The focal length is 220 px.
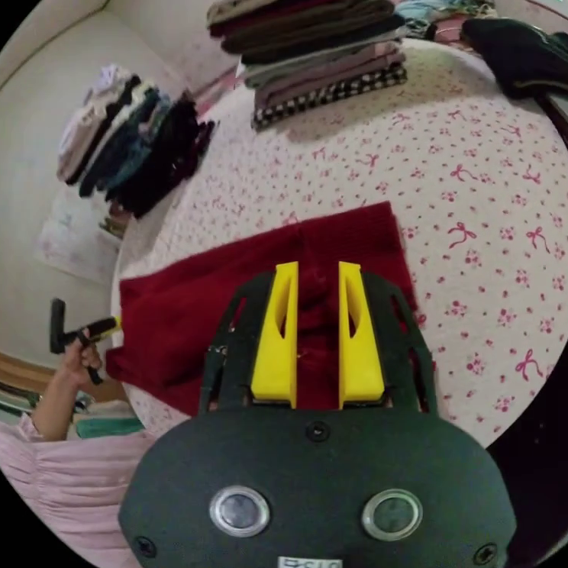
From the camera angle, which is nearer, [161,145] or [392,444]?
[392,444]

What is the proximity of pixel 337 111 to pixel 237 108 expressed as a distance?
468mm

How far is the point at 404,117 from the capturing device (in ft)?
0.775

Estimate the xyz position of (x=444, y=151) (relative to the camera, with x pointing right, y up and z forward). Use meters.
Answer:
(0.203, 0.169, 0.192)

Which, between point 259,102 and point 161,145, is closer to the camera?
point 259,102

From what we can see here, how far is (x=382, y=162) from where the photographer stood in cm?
23.8

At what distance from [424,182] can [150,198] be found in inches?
29.71

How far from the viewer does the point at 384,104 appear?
264mm

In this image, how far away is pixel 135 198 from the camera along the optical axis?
598 millimetres

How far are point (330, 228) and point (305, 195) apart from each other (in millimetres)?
91

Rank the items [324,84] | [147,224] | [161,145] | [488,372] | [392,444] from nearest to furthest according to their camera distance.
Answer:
[392,444], [488,372], [324,84], [161,145], [147,224]

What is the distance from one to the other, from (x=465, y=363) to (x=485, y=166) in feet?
0.752

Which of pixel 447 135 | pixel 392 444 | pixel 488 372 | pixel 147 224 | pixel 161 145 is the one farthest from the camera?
pixel 147 224

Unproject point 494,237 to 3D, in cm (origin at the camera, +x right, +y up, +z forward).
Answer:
(20.9, 4.2, 14.5)

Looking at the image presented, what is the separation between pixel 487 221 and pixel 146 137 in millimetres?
739

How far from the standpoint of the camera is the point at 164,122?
17.94 inches

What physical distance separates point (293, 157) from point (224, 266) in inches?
8.60

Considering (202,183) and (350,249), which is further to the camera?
(202,183)

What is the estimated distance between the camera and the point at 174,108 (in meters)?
0.482

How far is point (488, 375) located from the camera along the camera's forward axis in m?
0.124

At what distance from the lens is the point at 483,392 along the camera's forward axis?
0.123 m

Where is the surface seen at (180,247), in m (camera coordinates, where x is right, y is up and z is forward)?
(-0.229, 0.075, 0.443)

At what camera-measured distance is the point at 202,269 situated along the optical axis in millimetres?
331
